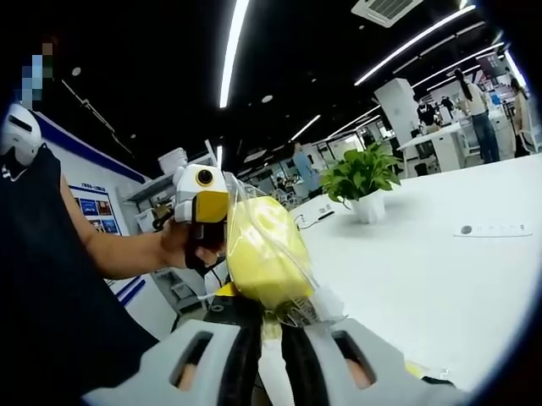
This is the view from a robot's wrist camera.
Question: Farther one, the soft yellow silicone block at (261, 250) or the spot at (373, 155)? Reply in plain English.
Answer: The spot at (373, 155) sits farther back.

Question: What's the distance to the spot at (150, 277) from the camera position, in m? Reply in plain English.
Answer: It's about 1.883 metres away.

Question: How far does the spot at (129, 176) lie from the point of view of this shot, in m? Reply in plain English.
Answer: Close to 2.382 metres.

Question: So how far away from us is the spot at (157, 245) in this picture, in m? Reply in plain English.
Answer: It's 0.237 metres away.

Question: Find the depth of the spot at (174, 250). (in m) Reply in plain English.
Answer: Roughly 0.233 metres from the viewpoint.

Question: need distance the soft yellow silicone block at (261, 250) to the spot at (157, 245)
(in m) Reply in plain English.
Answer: Roughly 0.246 metres in a straight line.

